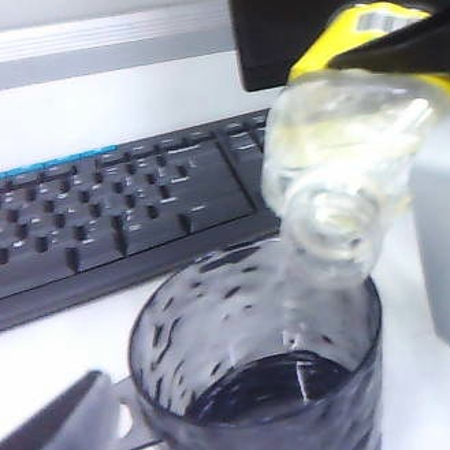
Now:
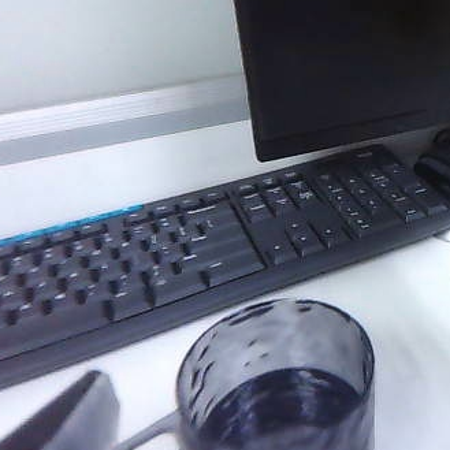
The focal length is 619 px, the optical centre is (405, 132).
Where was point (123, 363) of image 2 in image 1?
[88, 319]
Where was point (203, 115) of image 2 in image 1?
[182, 44]
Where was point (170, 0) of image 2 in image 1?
out of view
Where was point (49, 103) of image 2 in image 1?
[5, 27]
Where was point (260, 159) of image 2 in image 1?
[247, 89]
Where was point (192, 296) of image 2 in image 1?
[169, 242]
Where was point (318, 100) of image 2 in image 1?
[312, 20]
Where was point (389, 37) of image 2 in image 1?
out of view
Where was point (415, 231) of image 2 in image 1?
hidden
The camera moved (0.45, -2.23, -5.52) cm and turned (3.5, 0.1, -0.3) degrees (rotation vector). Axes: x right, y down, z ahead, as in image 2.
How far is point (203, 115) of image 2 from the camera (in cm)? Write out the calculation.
Match in image 1: (182, 44)
Lens distortion: small
Without the rotation = (182, 44) rotated by (-3.5, -0.1, 0.3) degrees = (183, 81)
Disparity in y = 81 - 115 = -34 px
Pixels from centre = 81 - 132 = -51 px
Depth = (focal length · move down - pixels from centre · move ahead) / disparity = (619 · (-2.23) - (-51) · (-5.52)) / (-34) = (-1380.37 - 281.52) / (-34) = -1661.89 / (-34) = 48.9 cm
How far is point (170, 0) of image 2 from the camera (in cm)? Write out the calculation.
Match in image 1: out of view, so can't triangulate
Depth ≈ 45.9 cm
